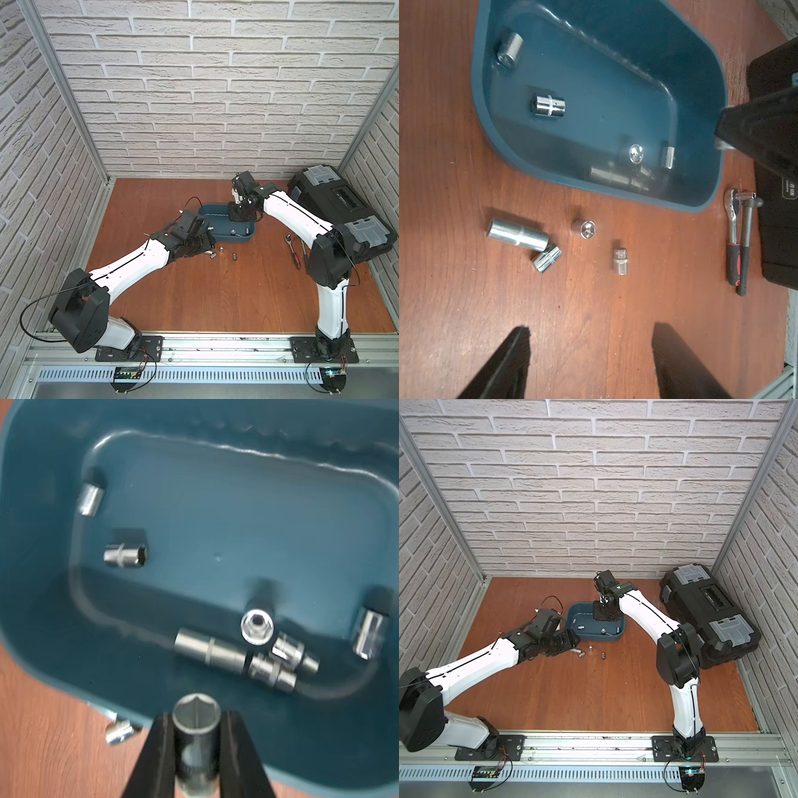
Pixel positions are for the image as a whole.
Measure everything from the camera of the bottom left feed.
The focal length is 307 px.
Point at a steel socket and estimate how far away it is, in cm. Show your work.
Location: (195, 756)
Endpoints: (176, 747), (219, 747)
Size in pixels = 219 − 176 = 43 px
Real size ≈ 1.1 cm
Distance from the camera = focal length × real size / size in pixels = 307 × 1.1 / 43 = 7.9 cm
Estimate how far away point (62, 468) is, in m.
0.210
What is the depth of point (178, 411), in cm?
17.4
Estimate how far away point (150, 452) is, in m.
0.210
